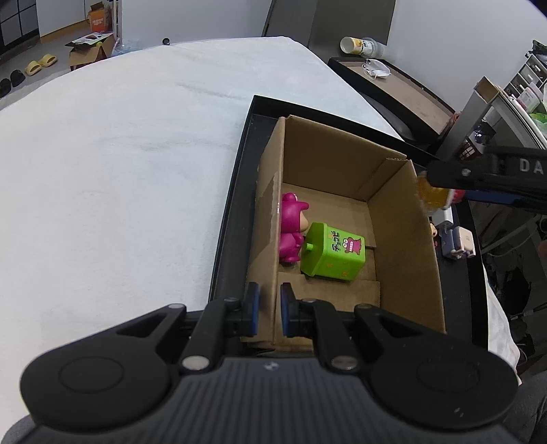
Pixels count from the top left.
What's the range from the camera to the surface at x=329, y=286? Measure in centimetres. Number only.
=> 23.9
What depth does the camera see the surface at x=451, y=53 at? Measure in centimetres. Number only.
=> 53.9
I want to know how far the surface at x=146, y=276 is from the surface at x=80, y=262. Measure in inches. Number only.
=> 3.1
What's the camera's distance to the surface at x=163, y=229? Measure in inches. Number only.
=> 9.6
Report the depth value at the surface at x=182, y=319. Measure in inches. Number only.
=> 3.3
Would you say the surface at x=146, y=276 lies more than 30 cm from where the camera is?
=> nope
